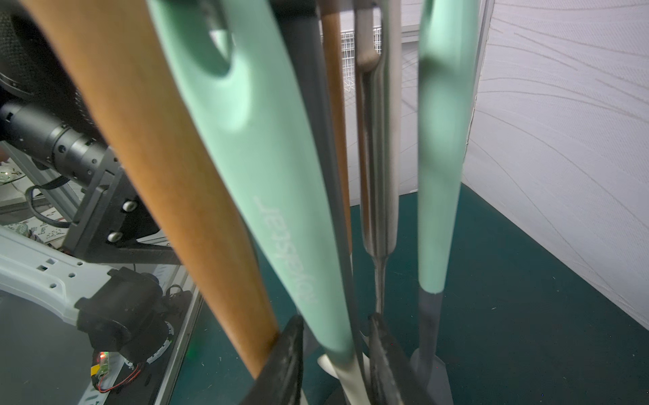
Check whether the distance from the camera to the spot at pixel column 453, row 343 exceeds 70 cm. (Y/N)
N.
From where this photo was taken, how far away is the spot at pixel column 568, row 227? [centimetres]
44.4 cm.
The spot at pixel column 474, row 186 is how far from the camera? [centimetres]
67.3 cm.
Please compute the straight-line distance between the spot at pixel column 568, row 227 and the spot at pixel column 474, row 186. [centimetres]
24.8 cm.
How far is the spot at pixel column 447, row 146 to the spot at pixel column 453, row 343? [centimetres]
40.6 cm.
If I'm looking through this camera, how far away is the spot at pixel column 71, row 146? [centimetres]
18.3 cm.
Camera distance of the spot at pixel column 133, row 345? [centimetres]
33.4 cm.
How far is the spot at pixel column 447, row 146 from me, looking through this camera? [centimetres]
7.1 cm.
